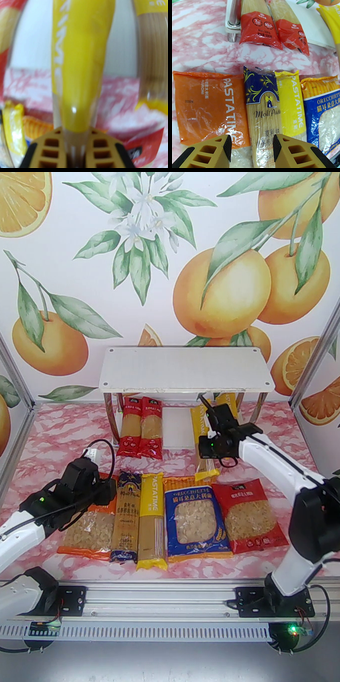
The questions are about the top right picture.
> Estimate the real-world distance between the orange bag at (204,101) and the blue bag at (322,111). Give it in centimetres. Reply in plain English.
distance from the orange bag at (204,101) to the blue bag at (322,111) is roughly 28.0 cm
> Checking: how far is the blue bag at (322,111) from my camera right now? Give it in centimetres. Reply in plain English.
The z-distance from the camera to the blue bag at (322,111) is 24.9 cm.
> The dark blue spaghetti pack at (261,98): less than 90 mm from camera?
no
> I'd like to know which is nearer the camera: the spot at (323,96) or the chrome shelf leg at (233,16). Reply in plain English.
Of the spot at (323,96) and the chrome shelf leg at (233,16), the lower depth value goes to the chrome shelf leg at (233,16).
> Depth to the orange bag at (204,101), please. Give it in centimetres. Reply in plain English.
The range from the camera to the orange bag at (204,101) is 17.1 cm.
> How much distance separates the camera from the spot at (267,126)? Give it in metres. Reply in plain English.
Seen from the camera, the spot at (267,126) lies at a depth of 0.192 m.
